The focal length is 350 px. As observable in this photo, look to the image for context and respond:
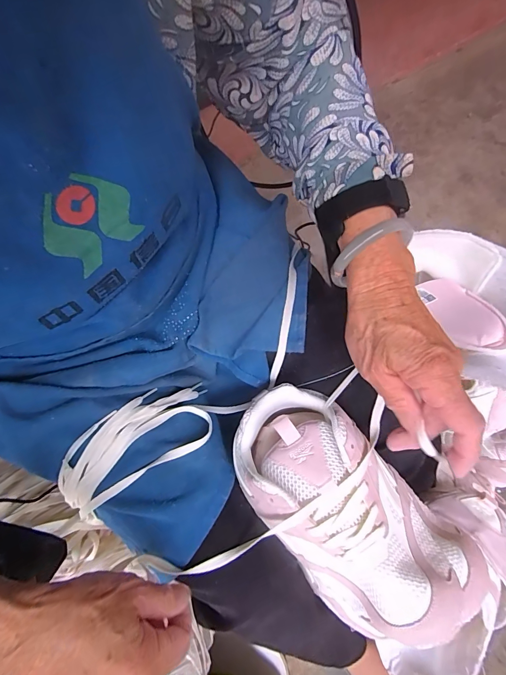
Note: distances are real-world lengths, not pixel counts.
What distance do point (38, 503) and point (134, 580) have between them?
0.241 meters

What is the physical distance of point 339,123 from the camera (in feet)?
0.822

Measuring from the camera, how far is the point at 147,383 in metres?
0.363

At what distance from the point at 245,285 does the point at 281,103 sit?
0.164 m

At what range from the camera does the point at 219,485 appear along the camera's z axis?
323 millimetres

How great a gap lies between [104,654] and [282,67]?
1.325ft

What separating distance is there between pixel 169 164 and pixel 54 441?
26.3cm

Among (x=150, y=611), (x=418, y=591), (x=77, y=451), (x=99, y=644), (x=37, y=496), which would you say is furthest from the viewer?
(x=37, y=496)

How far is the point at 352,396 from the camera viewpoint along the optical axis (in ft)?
1.121

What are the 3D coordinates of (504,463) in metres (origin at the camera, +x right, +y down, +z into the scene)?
(0.340, 0.170, 0.472)

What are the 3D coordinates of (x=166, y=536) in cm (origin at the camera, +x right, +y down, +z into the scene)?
(-7.4, 17.1, 30.0)

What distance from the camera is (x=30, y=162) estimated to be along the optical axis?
195mm

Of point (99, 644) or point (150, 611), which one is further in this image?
point (150, 611)

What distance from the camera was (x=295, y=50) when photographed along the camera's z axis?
9.88 inches

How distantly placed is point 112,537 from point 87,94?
0.464 metres

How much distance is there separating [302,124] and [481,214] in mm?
735

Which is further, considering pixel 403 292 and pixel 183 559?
pixel 183 559

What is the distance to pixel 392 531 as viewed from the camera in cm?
29.9

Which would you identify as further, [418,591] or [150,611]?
[418,591]

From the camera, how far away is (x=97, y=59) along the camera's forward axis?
0.188m

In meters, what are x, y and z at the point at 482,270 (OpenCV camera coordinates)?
(0.250, -0.073, 0.381)

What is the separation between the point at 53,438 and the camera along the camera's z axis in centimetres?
32.0

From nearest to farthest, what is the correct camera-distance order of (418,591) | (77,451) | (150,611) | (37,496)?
(150,611)
(418,591)
(77,451)
(37,496)
